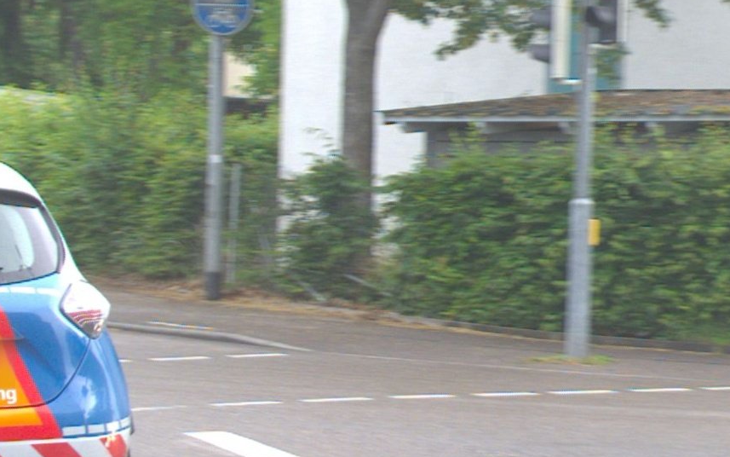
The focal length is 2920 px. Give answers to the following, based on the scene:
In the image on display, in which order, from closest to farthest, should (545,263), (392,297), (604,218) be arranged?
(604,218) < (545,263) < (392,297)

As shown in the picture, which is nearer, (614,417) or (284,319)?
(614,417)

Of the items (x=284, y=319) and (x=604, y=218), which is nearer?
(x=604, y=218)

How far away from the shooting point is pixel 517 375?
21672 mm

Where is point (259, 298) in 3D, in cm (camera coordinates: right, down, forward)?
(-101, 67, 2792)

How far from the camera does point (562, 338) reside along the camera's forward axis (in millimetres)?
24411

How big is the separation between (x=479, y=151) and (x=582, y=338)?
173 inches

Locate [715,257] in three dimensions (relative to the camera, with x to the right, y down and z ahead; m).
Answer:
(2.86, 0.24, 23.73)

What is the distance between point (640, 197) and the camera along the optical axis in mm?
24298

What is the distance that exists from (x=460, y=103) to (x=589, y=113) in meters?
7.05

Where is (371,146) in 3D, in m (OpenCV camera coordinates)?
(0.07, -0.79, 28.29)

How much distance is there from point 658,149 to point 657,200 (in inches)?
16.6

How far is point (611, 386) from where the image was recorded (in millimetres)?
20789

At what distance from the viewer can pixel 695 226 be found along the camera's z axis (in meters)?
24.0

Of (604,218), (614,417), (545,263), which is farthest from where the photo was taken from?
(545,263)

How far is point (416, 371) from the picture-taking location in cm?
2168

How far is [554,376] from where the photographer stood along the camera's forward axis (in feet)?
71.2

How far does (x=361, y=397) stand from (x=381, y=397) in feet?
0.43

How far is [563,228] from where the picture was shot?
24998mm

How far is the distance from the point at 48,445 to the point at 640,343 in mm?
14390

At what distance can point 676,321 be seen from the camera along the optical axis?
23858 millimetres

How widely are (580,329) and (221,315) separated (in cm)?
331
